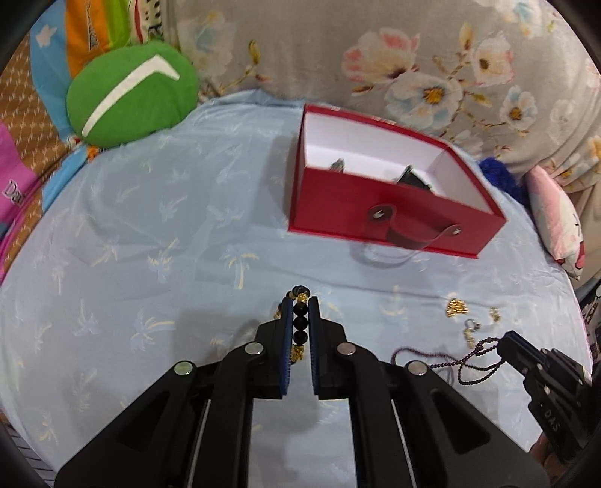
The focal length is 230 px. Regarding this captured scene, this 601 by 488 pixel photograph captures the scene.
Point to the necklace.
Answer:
(463, 364)

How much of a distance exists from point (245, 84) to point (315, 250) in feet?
1.68

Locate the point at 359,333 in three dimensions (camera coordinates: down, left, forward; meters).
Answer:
(0.088, -0.059, 0.211)

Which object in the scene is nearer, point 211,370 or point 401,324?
point 211,370

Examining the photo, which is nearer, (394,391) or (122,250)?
(394,391)

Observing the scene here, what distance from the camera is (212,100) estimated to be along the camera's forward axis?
0.51 meters

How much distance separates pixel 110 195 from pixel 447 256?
0.55 meters

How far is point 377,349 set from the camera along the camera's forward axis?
0.20 meters

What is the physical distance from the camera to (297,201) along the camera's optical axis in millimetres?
270

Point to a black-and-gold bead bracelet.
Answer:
[301, 323]

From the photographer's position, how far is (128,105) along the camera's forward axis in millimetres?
338

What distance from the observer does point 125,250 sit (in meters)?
0.22

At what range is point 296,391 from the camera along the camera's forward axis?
0.17m

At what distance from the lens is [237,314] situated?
8.09 inches

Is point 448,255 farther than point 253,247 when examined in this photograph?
Yes

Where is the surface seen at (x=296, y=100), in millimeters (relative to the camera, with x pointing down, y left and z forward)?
(-387, 10, 539)

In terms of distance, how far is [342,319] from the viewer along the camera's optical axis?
0.22 metres

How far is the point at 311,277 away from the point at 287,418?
0.15 m

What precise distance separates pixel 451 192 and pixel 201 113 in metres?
0.61
